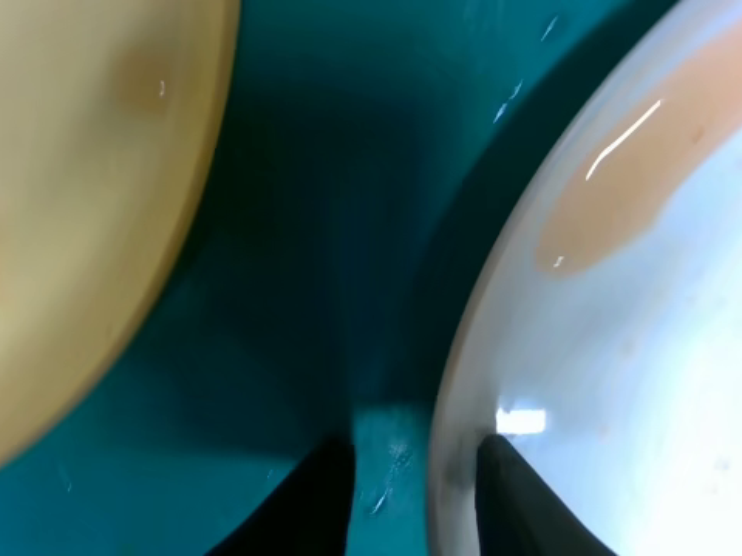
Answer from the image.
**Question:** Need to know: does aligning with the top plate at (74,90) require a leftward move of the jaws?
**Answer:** Yes

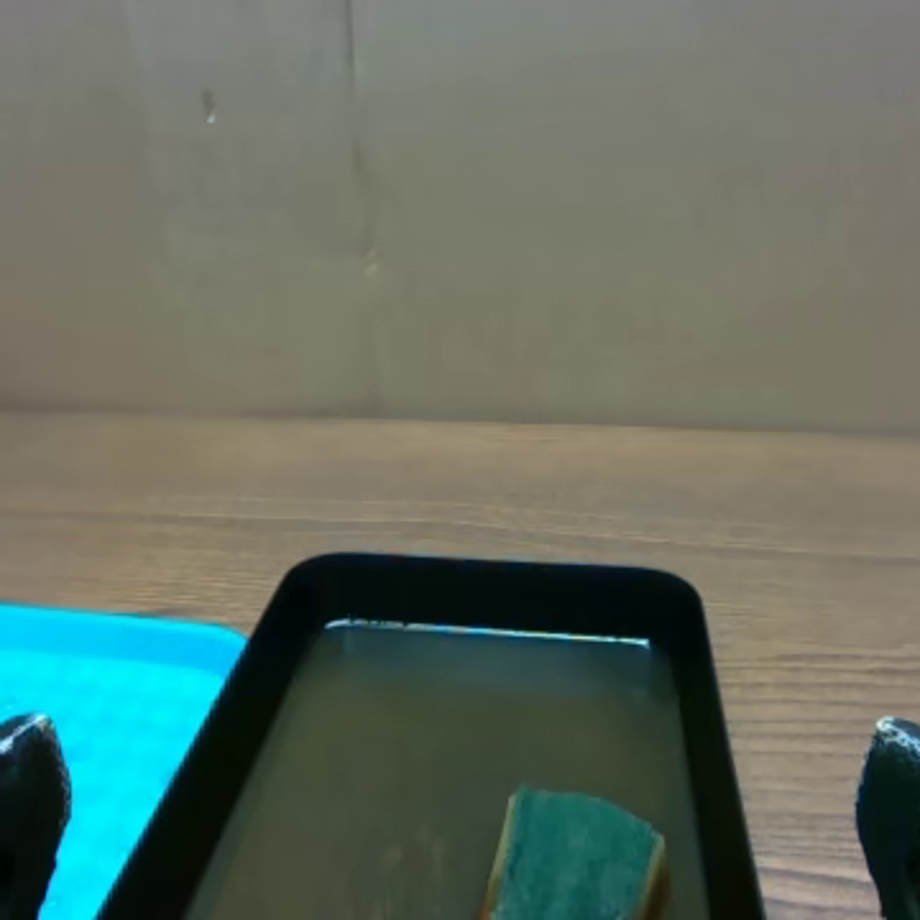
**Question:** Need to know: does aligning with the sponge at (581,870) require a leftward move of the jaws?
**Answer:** No

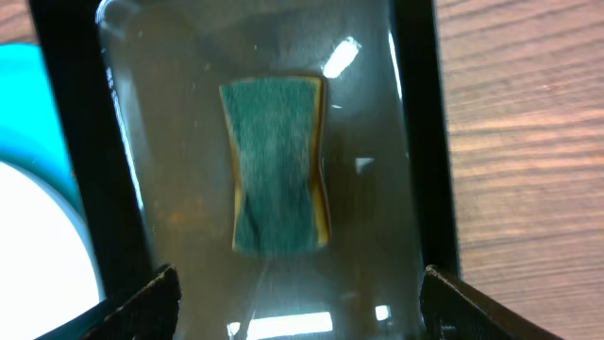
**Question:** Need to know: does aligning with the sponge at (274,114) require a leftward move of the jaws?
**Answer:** Yes

